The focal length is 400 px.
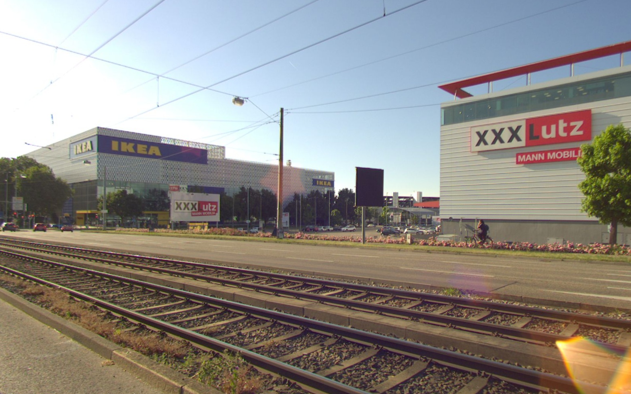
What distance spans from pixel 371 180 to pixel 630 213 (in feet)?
49.5

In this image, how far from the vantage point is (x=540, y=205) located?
6262 cm

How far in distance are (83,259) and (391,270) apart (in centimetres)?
1274

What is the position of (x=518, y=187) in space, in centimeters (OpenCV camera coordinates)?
(3338, -151, 6514)

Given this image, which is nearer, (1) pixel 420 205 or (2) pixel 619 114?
(2) pixel 619 114

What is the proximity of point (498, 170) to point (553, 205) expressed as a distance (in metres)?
10.3

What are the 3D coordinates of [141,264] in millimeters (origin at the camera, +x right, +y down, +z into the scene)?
(-6738, 2532, 15626)

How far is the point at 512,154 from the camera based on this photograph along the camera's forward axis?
66.1 meters

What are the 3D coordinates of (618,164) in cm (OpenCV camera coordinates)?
(1603, -170, 2096)

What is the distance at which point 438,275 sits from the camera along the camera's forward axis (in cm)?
1212

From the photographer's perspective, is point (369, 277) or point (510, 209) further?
point (510, 209)

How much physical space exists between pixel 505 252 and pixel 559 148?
164ft

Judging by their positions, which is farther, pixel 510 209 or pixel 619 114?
pixel 510 209

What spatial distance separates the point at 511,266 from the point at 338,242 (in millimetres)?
21176

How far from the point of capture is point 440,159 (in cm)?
7508

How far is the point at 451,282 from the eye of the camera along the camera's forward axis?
10593 mm

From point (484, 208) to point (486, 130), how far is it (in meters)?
13.0

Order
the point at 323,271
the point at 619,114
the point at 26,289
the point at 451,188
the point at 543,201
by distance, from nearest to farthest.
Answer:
the point at 26,289 < the point at 323,271 < the point at 619,114 < the point at 543,201 < the point at 451,188

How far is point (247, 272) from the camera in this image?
11810 mm

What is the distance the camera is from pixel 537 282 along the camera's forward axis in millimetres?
10565

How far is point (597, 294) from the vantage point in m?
8.88

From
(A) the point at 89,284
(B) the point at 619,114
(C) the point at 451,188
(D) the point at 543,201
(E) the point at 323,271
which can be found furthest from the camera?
(C) the point at 451,188

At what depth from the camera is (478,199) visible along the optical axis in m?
69.7
